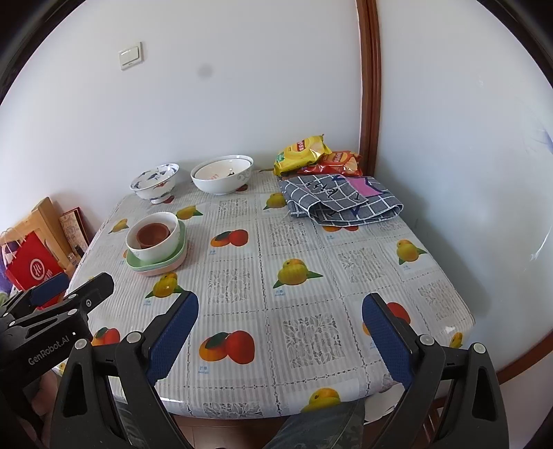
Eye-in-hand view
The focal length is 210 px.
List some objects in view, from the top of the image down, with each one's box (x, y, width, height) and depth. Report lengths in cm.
yellow chip bag: [273, 135, 59, 41], 59.7 cm
red chip bag: [297, 151, 66, 25], 58.3 cm
white bowl: [191, 155, 62, 40], 67.8 cm
white bowl: [130, 163, 49, 41], 53.0 cm
checkered folded cloth: [279, 174, 124, 53], 49.6 cm
white bowl: [126, 212, 54, 52], 34.9 cm
brown bowl: [136, 223, 34, 26], 38.3 cm

